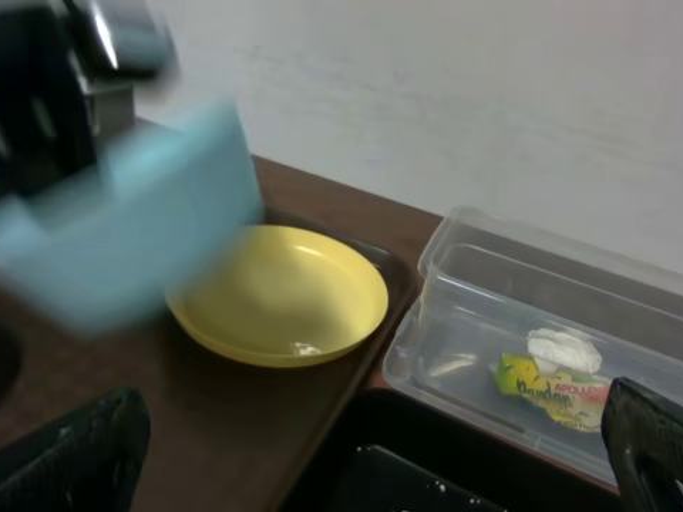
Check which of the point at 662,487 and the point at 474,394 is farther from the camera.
the point at 474,394
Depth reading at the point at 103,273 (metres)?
about 0.189 m
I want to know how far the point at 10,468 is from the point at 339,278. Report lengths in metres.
about 0.372 m
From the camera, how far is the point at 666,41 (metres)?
about 0.443 m
